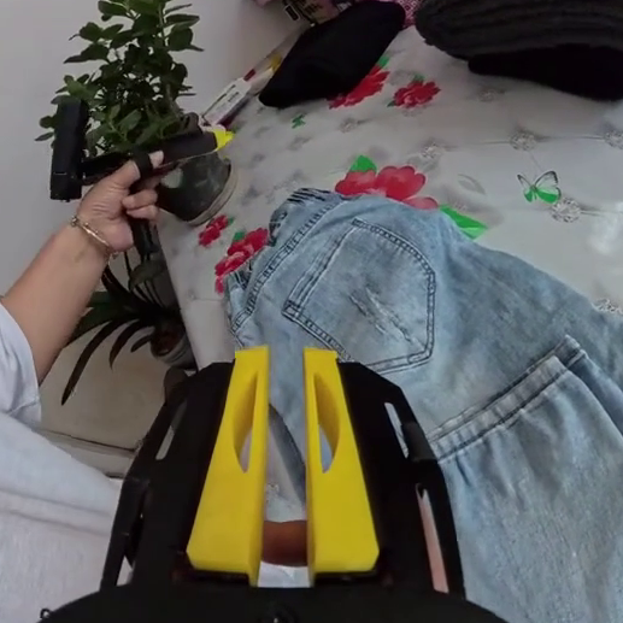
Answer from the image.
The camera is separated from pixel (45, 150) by 753 millimeters.
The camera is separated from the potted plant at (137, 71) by 473 millimeters.
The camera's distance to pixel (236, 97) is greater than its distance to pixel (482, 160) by 505 millimeters.
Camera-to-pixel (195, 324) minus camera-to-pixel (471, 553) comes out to 354 millimeters.
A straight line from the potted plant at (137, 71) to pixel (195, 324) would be 474 millimeters long.
